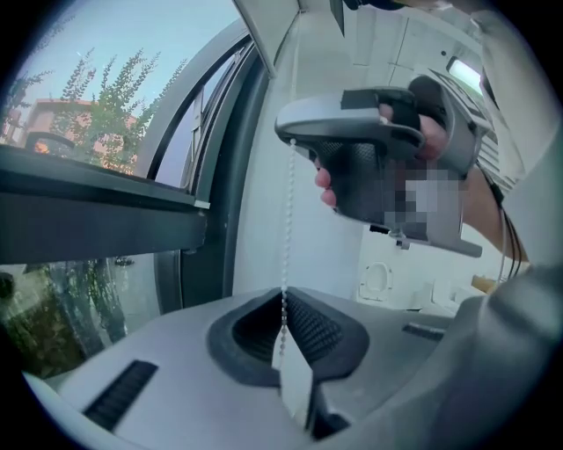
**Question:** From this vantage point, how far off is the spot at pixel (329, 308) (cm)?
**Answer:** 5.6 centimetres

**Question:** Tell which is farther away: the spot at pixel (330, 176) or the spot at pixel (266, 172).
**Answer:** the spot at pixel (266, 172)

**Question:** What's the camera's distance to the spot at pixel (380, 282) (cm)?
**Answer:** 126.8 centimetres

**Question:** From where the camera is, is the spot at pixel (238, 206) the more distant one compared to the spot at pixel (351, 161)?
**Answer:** yes

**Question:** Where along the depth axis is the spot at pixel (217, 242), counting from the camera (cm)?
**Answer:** 23.2 centimetres

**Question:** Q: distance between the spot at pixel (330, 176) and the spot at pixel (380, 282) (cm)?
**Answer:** 176.4 centimetres

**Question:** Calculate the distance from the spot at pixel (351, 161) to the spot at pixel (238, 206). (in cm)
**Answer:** 20.7 centimetres

